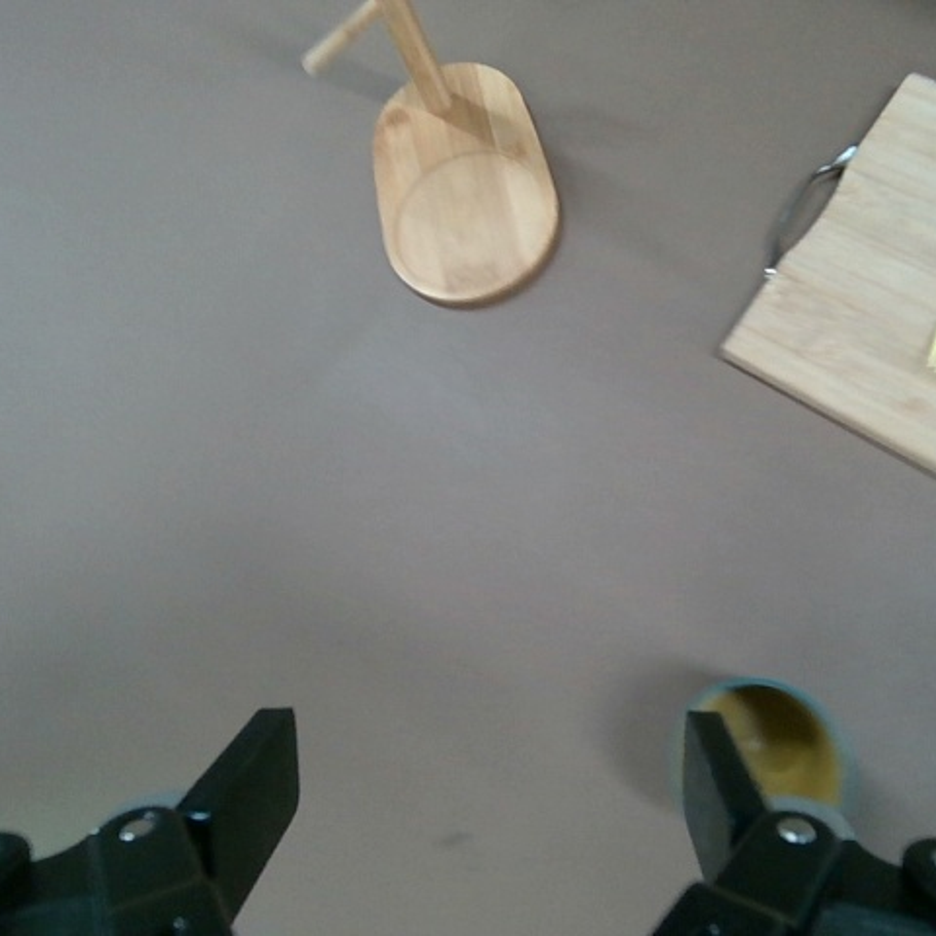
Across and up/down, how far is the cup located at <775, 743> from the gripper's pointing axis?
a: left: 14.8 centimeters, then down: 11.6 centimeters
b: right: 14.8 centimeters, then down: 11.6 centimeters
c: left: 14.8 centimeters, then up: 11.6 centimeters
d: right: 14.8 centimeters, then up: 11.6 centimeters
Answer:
b: right: 14.8 centimeters, then down: 11.6 centimeters
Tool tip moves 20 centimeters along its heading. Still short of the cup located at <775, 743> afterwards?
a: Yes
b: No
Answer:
a: Yes
